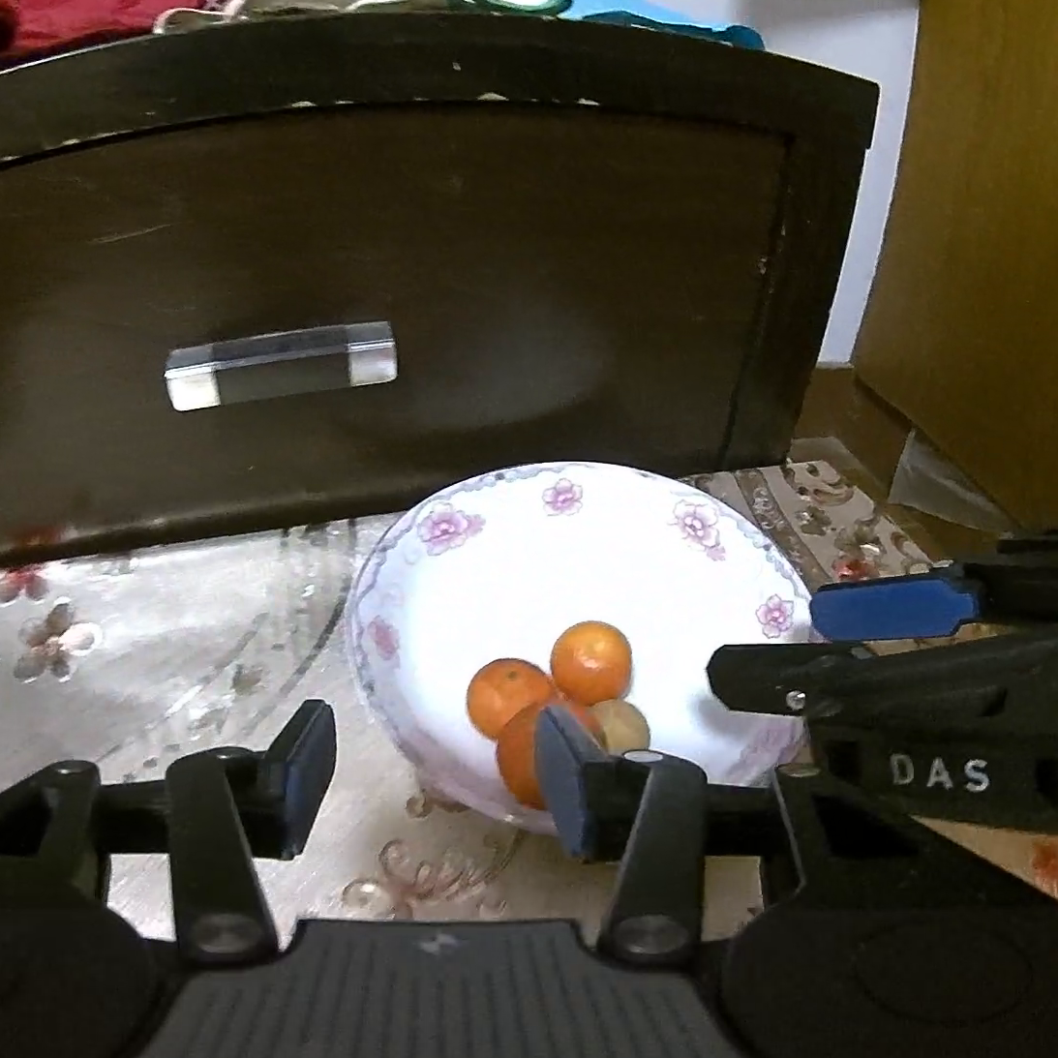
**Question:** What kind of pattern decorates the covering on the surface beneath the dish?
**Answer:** A floral pattern

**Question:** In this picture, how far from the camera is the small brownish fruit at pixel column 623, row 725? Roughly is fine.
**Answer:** 23 cm, roughly.

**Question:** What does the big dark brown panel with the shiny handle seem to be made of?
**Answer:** Wood

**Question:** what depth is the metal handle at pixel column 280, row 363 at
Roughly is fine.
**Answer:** Depth: 26 cm.

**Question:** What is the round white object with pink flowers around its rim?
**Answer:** A bowl

